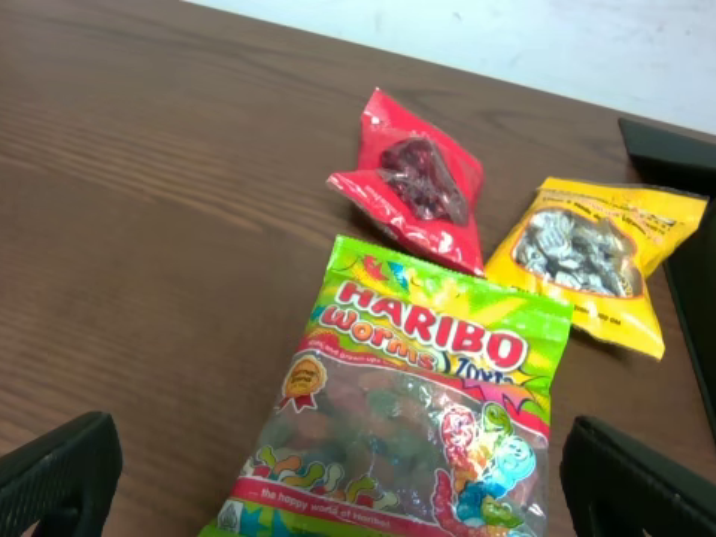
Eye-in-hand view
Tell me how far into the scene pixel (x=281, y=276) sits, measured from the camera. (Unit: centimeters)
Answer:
That's 29.7 cm.
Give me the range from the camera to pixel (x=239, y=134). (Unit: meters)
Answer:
Estimated at 0.394 m.
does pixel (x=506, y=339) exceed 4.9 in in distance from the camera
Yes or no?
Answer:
Yes.
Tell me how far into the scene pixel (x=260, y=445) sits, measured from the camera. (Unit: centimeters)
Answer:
Maybe 20.9 cm.
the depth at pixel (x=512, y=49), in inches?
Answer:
Maybe 22.1 in.
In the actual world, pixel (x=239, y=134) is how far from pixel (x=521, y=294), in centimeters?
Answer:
Looks like 25.4 cm.
